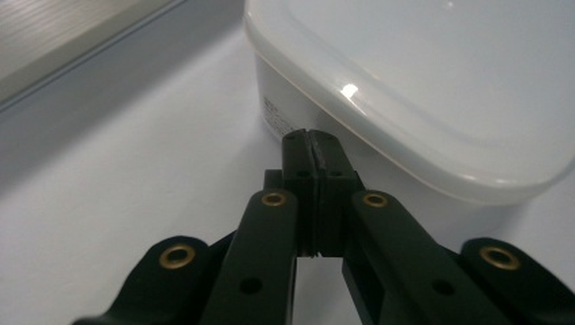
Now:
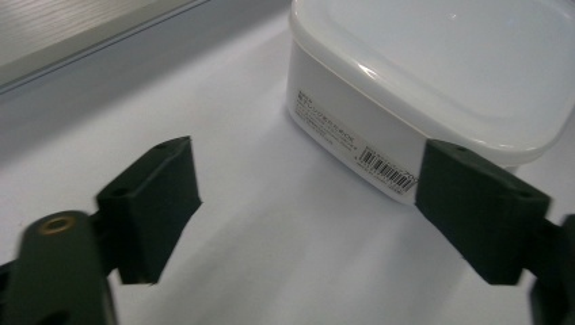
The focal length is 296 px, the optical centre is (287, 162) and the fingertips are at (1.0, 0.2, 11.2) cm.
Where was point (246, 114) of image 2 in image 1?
[222, 128]
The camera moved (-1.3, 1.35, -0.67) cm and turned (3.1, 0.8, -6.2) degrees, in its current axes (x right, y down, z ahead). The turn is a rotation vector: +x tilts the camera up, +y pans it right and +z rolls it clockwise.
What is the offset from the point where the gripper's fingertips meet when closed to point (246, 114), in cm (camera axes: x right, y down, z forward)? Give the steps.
In image 1: (222, 128)
Lens distortion: small
Without the rotation = (222, 128) rotated by (-3.1, -0.8, 6.2) degrees = (221, 137)
Disparity in x = 221 - 246 = -25 px
Pixels from centre = 221 - 287 = -66 px
Depth = (focal length * move right - pixels from centre * move ahead) / disparity = (296 * (-1.3) - (-66) * (-0.67)) / (-25) = (-384.8 - 44.22) / (-25) = -429.02 / (-25) = 17.2 cm
Right of the camera = (x - centre x) * depth / focal length = (246 - 287) * 17.2 / 296 = -2.4 cm
Down from the camera = (y - centre y) * depth / focal length = (114 - 162) * 17.2 / 296 = -2.8 cm
Offset = (right, down, depth) - fingertips = (-2.4, -2.8, 17.2) - (1.0, 0.2, 11.2) = (-3.4, -3.0, 6.0) cm
Between the fingers? no
